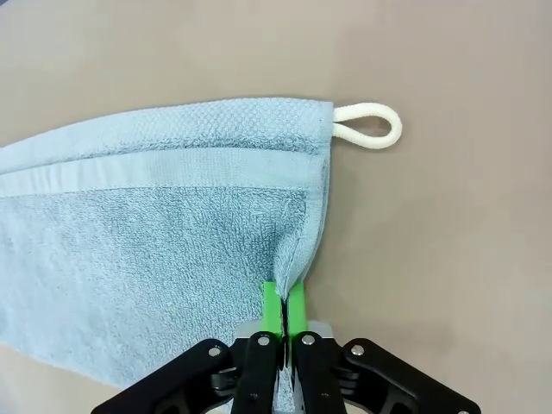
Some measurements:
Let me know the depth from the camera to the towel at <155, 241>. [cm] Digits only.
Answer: 14.9
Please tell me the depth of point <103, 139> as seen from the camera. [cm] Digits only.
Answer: 15.4
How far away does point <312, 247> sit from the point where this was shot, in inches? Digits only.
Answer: 5.3
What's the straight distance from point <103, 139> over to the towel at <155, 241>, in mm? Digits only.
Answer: 67
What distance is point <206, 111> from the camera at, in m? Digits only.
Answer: 0.138
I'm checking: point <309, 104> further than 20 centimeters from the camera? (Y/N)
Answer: N
